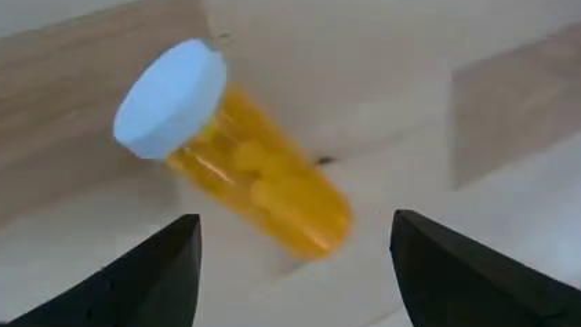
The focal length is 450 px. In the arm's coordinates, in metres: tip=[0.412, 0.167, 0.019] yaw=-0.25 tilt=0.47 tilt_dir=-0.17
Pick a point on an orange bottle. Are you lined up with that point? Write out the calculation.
Orange bottle: at (238, 171)
Where the gripper would land: (294, 230)
Error right in the picture ≈ -0.015 m
Error up in the picture ≈ 0.017 m
Picture right, in the arm's axes = (cos(yaw), sin(yaw)) = (cos(-0.25), sin(-0.25)) = (0.969, -0.247)
Picture up, in the arm's axes = (-sin(yaw), cos(yaw)) = (0.247, 0.969)
Move = error right × picture right + error up × picture up = -0.015 × (0.969, -0.247) + 0.017 × (0.247, 0.969) = (-0.010, 0.020) m
New position = tip + move = (0.412, 0.167) + (-0.010, 0.020) = (0.402, 0.187) m
Length of the move = √((-0.010)² + 0.020²) = 0.022 m
Lined up (within 0.02 m)? 0.022 ≥ 0.02, so no
